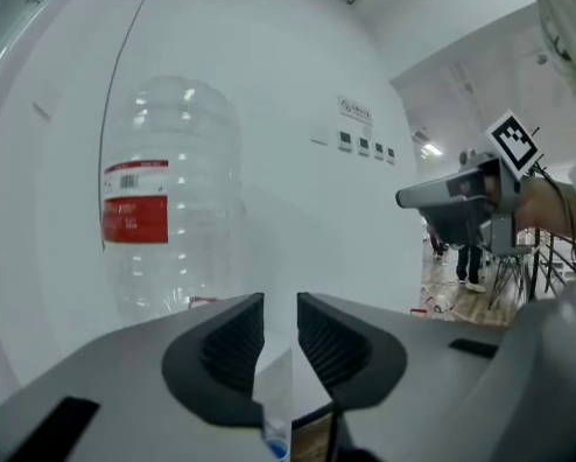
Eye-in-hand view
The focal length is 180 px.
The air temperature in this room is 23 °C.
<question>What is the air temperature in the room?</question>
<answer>The air temperature in the room is 23 °C.</answer>
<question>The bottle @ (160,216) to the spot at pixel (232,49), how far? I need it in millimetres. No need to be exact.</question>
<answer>768</answer>
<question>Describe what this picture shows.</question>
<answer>A gripper with two dark fingers points toward a large clear plastic jug by a pale wall with a row of switches, while an arm holding a grey device with a patterned marker is on the right and a person stands in the background.</answer>
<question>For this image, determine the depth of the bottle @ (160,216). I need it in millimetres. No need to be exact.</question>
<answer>174</answer>
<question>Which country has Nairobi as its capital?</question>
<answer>Nairobi is the capital of Kenya.</answer>
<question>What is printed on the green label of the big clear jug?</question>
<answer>The label is red and white, not green.</answer>
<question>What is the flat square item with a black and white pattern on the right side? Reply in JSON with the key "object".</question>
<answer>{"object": "fiducial marker"}</answer>
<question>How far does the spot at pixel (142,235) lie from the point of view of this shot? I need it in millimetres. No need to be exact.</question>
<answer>167</answer>
